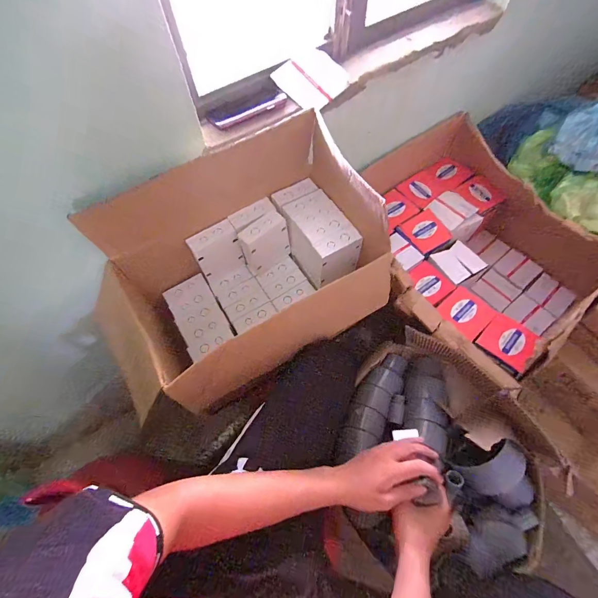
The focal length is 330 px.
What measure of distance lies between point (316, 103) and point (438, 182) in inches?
25.51

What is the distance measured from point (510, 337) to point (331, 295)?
1.713ft

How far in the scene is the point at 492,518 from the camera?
70.6 cm

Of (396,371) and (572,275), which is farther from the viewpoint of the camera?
(572,275)

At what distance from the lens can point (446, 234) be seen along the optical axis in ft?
3.259

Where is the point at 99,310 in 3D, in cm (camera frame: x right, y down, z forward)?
(-40.4, 2.3, 66.7)

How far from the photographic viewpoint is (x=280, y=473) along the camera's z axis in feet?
1.618

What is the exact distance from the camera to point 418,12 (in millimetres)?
812

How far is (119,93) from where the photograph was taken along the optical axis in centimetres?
55.3

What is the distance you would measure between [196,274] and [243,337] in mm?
329

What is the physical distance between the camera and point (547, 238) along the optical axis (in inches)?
41.22

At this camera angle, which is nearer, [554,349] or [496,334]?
[554,349]

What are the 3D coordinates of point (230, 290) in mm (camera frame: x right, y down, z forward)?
(-167, -21, 801)

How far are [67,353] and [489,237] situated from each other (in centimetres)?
130.3

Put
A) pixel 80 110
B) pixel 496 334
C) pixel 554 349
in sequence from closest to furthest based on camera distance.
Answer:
pixel 80 110 < pixel 554 349 < pixel 496 334

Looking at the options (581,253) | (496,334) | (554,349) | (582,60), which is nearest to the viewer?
(554,349)

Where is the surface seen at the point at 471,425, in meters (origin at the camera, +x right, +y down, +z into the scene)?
(0.364, 0.266, 0.697)

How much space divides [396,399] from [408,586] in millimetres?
373

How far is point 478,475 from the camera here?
2.178ft

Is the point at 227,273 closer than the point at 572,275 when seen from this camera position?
Yes

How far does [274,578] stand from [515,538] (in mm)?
559

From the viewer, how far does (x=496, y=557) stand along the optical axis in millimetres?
684

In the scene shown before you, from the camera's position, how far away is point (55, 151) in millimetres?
485
